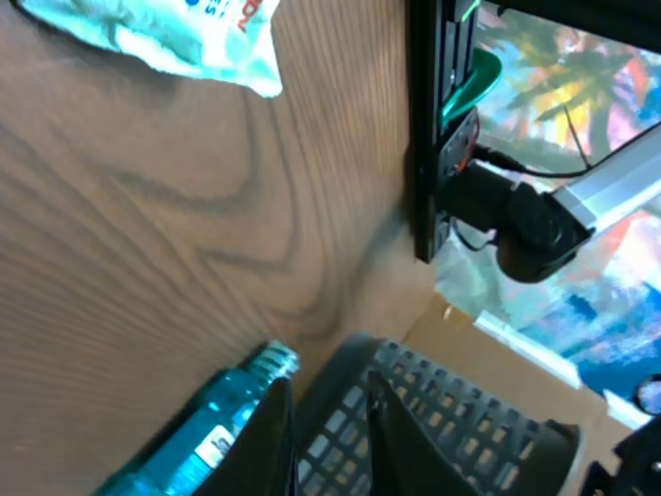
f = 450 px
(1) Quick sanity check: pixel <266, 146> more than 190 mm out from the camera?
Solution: yes
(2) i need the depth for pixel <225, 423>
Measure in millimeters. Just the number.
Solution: 319
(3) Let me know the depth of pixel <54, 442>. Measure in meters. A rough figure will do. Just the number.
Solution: 0.23
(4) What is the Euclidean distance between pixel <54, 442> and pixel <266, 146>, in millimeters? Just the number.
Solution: 194
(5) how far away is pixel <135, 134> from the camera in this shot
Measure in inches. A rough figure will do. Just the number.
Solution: 7
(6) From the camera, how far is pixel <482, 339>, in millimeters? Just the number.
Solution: 932
